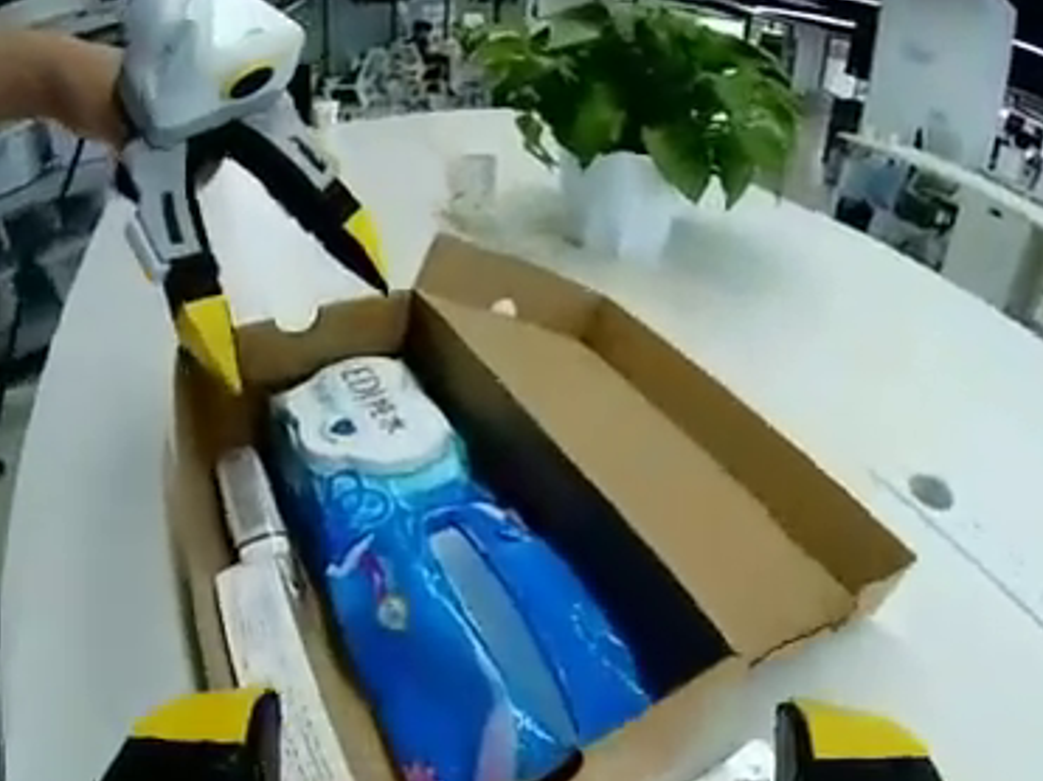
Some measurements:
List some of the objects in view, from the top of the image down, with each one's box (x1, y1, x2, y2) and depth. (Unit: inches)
green potted plant: [475, 3, 801, 258]; 20.6 in
white storage bin: [37, 239, 87, 301]; 69.5 in

